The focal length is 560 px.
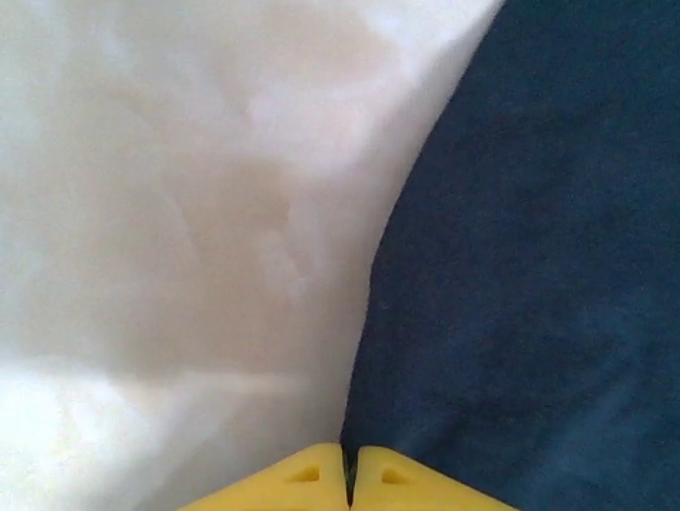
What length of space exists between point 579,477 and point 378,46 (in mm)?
100

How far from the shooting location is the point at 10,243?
10.2cm

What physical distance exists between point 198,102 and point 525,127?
0.063 m

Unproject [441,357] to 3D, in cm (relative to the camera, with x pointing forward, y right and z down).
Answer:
(11.2, 2.0, 2.1)

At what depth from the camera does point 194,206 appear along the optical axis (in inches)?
4.16

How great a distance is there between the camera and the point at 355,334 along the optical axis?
11.1cm

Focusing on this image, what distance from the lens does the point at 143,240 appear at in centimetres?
10.5

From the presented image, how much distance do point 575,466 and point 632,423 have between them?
0.053ft

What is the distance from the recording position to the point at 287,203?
108 mm

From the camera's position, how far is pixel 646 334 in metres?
0.118

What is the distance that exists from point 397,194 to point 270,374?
1.70 inches

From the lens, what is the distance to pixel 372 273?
0.363 feet

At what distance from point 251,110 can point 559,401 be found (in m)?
0.085

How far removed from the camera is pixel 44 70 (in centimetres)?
10.0

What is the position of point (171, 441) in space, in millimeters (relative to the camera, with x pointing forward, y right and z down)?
(109, -33, 36)

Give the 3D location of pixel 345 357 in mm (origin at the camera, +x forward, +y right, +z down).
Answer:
(112, 1, 20)

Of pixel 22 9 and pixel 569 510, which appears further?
pixel 569 510

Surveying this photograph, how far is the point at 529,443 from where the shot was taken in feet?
0.379

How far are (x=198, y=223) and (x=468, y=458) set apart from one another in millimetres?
72
